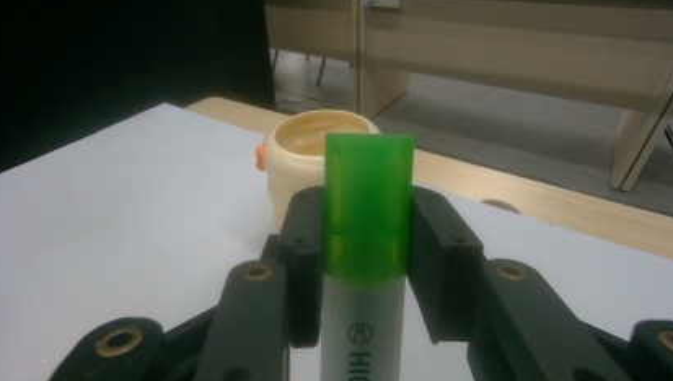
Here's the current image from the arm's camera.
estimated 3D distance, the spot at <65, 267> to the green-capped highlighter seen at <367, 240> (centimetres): 35
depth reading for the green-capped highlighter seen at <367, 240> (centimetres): 9
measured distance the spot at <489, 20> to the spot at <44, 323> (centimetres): 160
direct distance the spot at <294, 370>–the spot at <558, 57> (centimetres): 156
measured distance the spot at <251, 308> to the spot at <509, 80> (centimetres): 168
